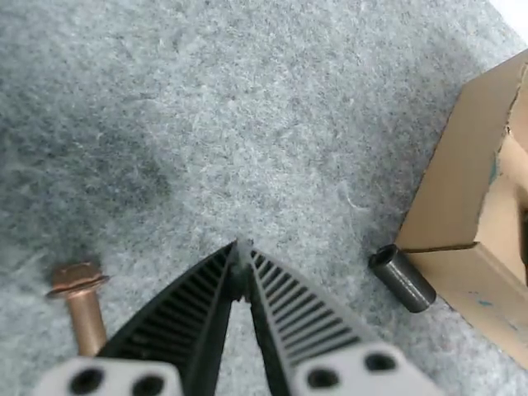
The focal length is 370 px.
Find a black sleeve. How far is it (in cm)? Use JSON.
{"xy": [402, 279], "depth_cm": 18.8}
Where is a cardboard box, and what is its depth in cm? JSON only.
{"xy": [462, 198], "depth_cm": 18.6}
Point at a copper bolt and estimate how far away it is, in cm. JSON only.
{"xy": [83, 307], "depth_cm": 12.8}
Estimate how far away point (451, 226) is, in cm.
17.9
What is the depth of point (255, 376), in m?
0.159
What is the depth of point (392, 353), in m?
0.076
